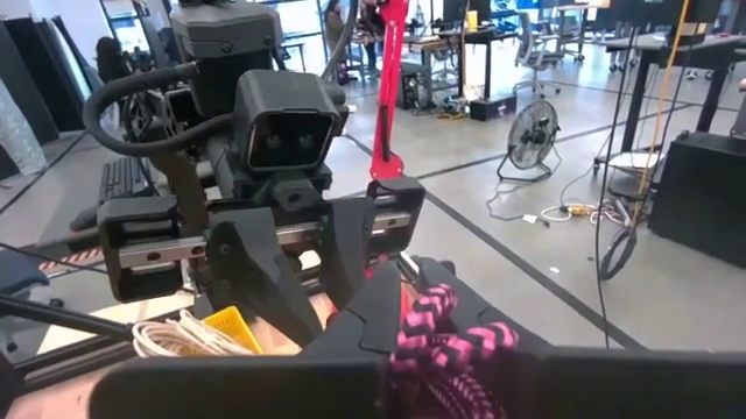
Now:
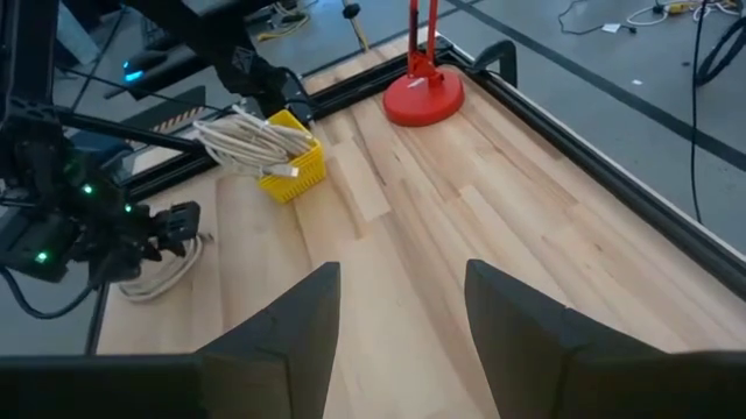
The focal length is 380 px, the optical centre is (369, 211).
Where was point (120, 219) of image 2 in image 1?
moved
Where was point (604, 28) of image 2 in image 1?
[524, 218]
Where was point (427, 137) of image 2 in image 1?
hidden
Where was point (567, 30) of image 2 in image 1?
[494, 215]
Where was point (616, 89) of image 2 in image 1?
[538, 274]
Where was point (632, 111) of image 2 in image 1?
[553, 297]
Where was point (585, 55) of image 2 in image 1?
[511, 239]
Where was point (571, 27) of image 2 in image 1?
[498, 213]
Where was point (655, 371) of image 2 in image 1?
on the gripper
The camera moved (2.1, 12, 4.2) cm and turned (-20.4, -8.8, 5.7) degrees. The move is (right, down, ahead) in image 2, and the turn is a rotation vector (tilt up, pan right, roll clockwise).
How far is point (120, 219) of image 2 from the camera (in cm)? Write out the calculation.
Match in image 1: it moved, so can't triangulate
Estimated depth ≈ 46.6 cm
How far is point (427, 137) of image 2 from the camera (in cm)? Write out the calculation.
Match in image 1: hidden, so can't triangulate
Estimated depth ≈ 63.4 cm
